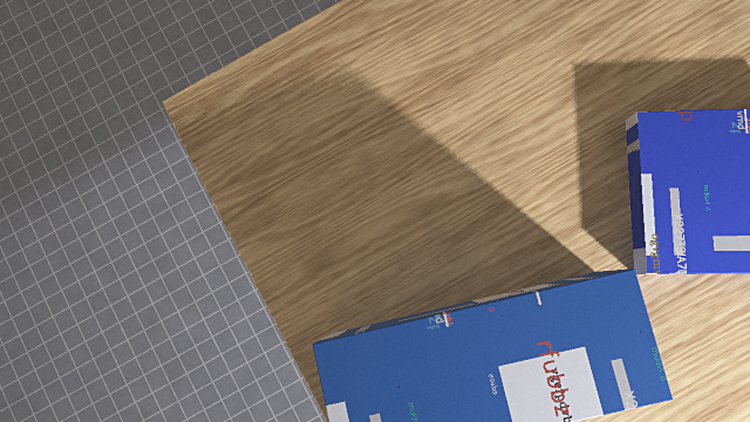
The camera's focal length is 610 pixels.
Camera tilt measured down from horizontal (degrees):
82 deg
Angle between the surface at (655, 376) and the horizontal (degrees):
0 deg
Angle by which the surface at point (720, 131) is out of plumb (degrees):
90 deg
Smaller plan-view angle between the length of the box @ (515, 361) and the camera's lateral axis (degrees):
13 deg
